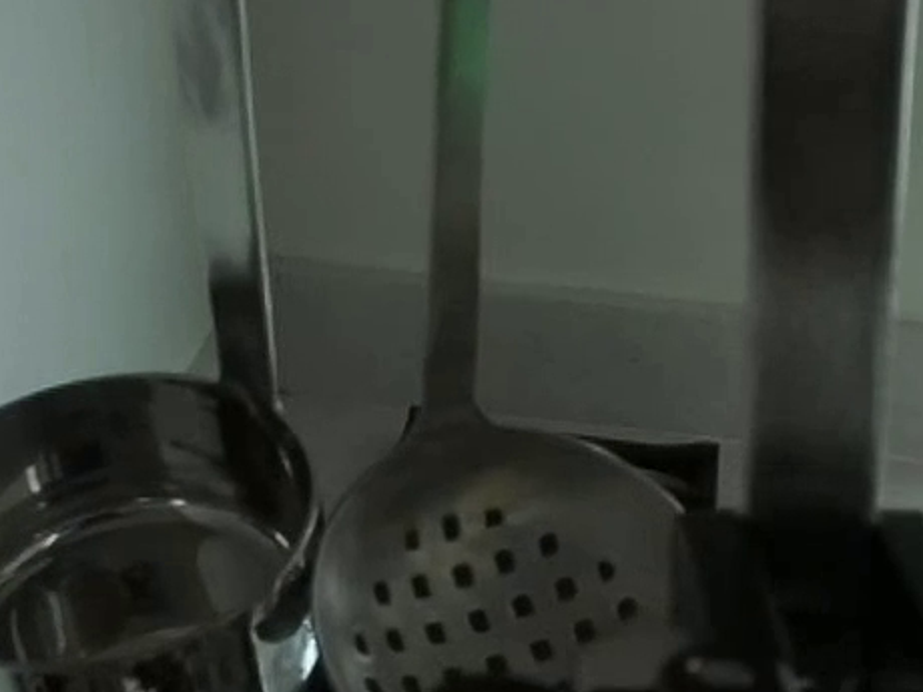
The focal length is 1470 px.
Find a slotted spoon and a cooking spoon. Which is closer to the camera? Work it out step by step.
Slotted spoon: pixel (498, 570), depth ~ 26.9 cm
Cooking spoon: pixel (831, 131), depth ~ 13.4 cm
Compare the depths: 13.4 < 26.9
Closer: cooking spoon
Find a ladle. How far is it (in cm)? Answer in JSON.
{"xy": [97, 580], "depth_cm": 26.5}
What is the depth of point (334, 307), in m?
1.048
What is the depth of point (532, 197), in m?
1.008
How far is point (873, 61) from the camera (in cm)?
13.1
